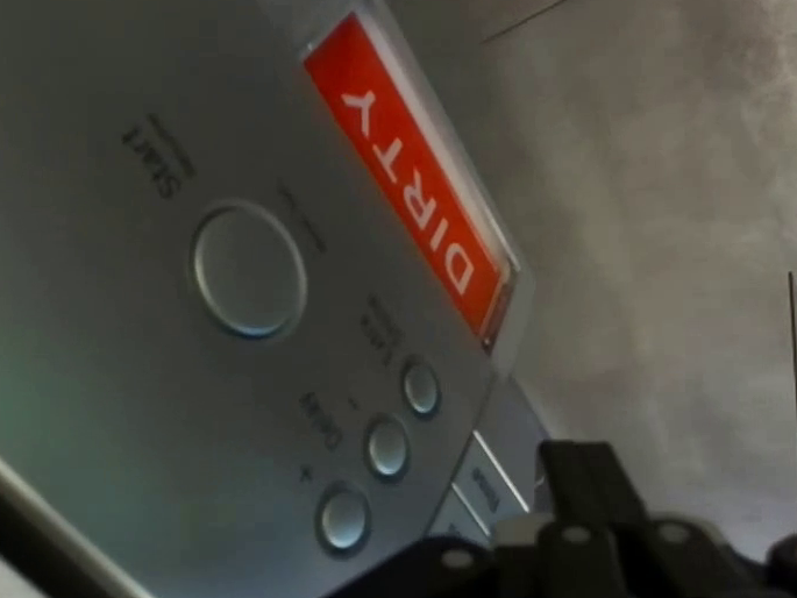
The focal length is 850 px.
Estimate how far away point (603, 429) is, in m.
1.060
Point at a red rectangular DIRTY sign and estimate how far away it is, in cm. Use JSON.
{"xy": [408, 178], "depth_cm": 19.2}
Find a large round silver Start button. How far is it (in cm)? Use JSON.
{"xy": [249, 271], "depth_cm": 13.5}
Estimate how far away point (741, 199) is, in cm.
82.1
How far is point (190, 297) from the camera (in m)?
0.126
